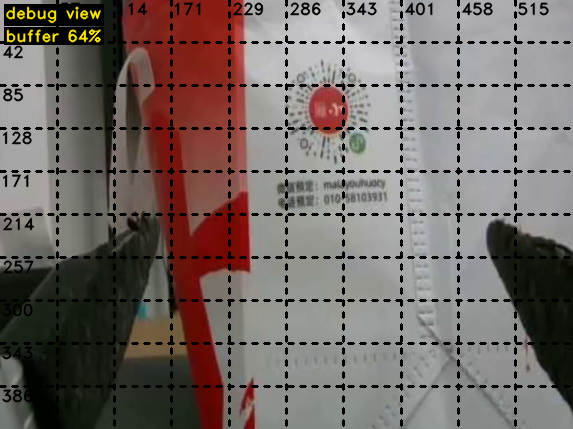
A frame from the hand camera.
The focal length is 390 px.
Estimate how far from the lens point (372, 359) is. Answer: 193mm
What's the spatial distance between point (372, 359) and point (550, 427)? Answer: 102mm
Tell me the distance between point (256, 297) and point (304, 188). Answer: 49mm
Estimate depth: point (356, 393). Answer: 192mm
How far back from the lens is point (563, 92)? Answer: 216mm
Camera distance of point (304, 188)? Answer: 204mm
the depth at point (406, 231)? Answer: 201mm
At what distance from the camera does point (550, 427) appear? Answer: 201mm
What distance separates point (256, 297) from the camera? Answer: 201mm
